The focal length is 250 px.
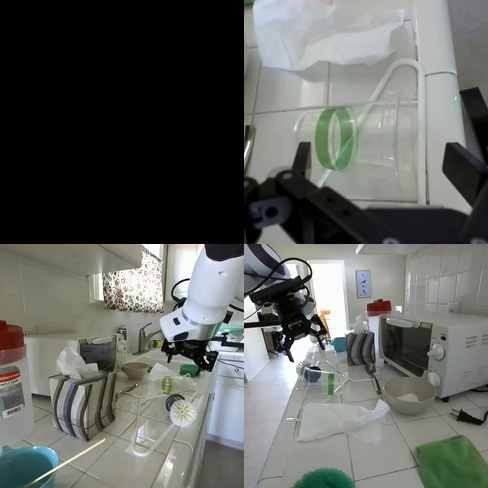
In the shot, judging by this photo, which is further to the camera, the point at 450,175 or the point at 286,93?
the point at 286,93

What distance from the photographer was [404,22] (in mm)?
336

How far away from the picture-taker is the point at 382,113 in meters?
0.30

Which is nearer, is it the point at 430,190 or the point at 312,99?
the point at 430,190

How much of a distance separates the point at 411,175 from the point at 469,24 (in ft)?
4.32

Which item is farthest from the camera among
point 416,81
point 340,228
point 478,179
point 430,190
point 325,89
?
point 325,89

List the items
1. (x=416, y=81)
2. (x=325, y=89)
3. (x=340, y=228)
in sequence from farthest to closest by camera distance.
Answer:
(x=325, y=89) → (x=416, y=81) → (x=340, y=228)

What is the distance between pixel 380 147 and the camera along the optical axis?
0.29 m

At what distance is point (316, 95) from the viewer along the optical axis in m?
0.33

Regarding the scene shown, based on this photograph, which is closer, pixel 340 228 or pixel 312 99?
pixel 340 228

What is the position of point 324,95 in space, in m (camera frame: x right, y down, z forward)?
(-0.055, -0.035, 0.326)

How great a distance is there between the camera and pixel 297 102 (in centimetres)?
33.0

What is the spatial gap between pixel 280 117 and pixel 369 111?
123 mm

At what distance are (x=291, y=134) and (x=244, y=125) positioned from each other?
77 millimetres

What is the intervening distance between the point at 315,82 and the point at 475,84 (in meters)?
1.11

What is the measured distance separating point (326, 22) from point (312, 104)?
115mm

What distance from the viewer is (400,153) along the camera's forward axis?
284mm

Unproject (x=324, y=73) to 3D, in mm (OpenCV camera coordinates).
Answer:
(-57, -66, 336)

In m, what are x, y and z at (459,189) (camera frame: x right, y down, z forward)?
(0.052, 0.038, 0.150)

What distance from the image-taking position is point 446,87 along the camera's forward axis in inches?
11.80

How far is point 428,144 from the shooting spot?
28.3 centimetres

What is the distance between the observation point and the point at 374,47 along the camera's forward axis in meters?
0.28

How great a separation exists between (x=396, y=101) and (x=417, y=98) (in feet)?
0.08
